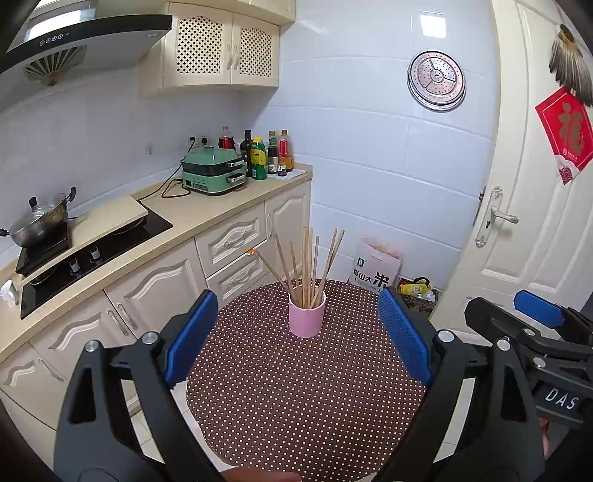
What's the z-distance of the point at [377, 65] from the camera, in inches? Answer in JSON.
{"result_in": 32.2}
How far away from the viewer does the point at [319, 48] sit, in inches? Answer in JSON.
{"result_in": 36.2}
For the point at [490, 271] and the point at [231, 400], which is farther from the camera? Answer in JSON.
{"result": "point at [490, 271]"}
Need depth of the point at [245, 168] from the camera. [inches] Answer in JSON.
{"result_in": 41.3}
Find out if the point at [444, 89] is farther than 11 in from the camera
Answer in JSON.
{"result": true}
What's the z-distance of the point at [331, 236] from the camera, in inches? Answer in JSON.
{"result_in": 54.5}
